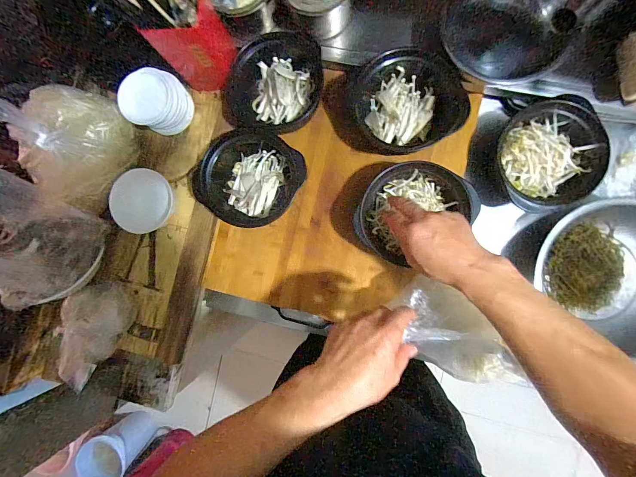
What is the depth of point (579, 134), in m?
0.479
